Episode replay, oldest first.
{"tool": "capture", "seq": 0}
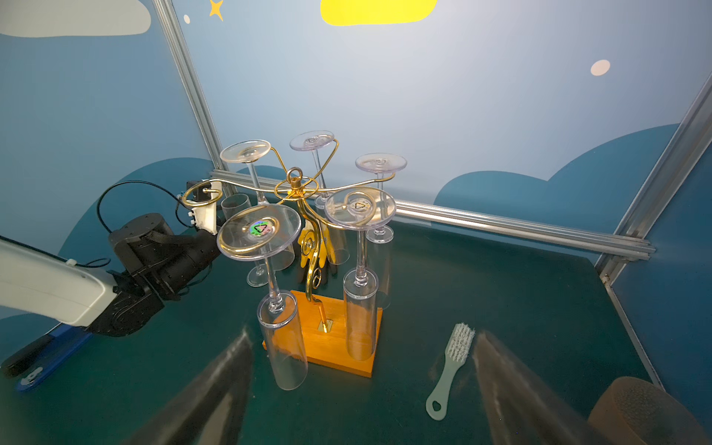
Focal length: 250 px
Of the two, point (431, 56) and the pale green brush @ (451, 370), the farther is point (431, 56).
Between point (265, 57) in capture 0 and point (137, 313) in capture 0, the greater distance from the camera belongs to point (265, 57) in capture 0.
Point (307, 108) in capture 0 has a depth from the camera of 70.8 cm.
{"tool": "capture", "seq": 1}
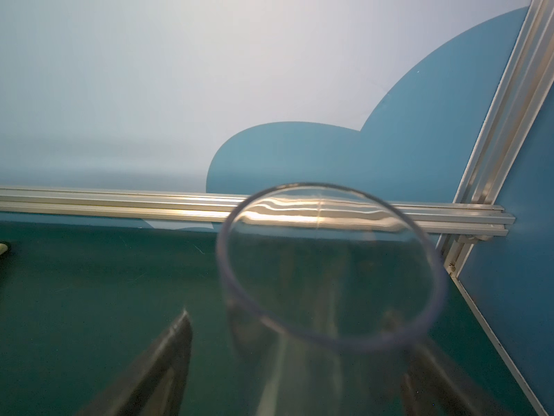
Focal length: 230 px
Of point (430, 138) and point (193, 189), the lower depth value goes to point (430, 138).
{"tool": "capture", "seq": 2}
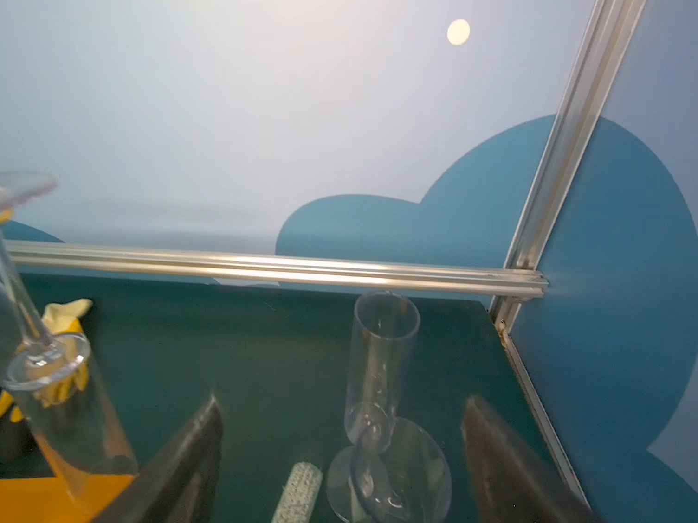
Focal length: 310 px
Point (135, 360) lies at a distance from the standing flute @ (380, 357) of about 42.6 cm.
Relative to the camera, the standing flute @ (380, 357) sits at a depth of 23.5 cm.
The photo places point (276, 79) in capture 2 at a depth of 40.5 cm.
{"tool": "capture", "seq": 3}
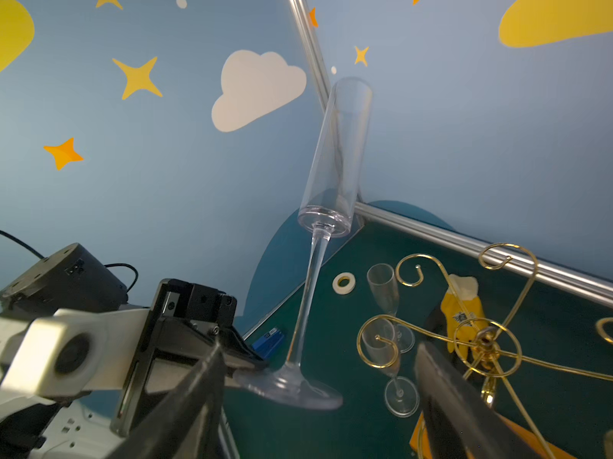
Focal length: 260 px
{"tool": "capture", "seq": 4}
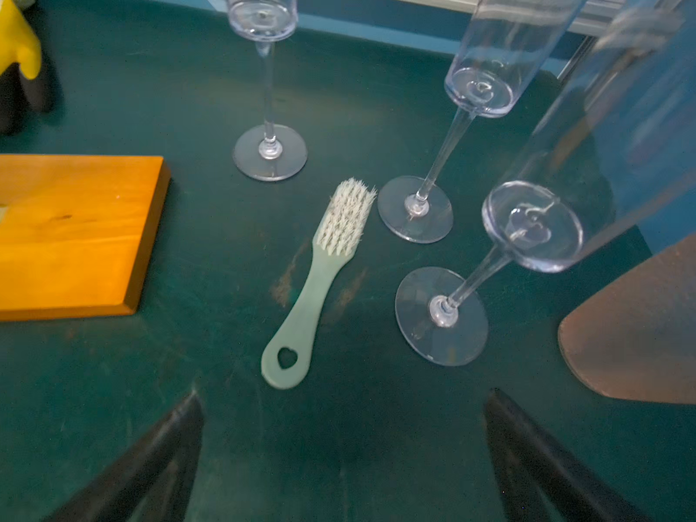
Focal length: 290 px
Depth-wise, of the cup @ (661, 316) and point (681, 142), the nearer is point (681, 142).
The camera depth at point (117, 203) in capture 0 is 67.7 cm.
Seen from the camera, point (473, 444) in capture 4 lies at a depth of 19.6 cm.
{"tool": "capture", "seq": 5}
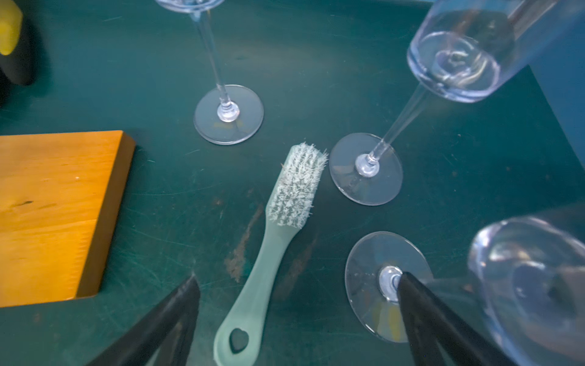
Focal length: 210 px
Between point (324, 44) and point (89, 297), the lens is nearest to point (89, 297).
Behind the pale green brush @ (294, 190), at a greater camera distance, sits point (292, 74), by 7.2 cm.
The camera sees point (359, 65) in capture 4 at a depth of 36.9 cm.
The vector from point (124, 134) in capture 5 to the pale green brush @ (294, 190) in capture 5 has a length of 15.7 cm.
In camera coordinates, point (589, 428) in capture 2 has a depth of 42.0 cm.
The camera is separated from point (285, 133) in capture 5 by 21.1 cm.
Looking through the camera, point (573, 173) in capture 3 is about 43.3 cm away.
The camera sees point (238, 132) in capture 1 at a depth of 34.8 cm.
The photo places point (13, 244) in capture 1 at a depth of 41.6 cm.
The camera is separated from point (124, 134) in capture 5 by 18.0 cm.
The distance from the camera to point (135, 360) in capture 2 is 47.1 cm.
